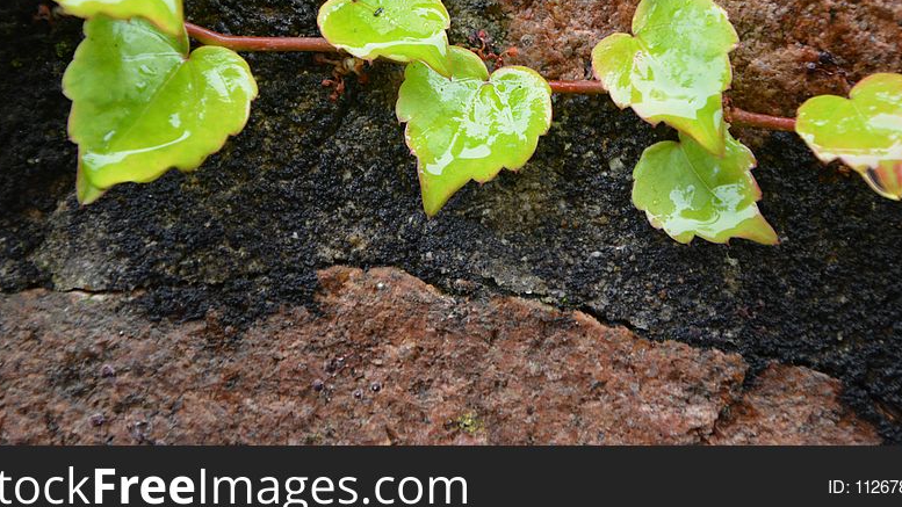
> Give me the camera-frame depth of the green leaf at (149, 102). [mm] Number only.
182
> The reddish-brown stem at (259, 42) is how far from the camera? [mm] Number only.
202
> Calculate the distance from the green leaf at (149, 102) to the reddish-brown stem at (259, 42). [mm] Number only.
30
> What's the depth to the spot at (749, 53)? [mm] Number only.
206
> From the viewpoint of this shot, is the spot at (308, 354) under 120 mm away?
no
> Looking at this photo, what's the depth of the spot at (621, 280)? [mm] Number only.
211
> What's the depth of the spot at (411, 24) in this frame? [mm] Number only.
190
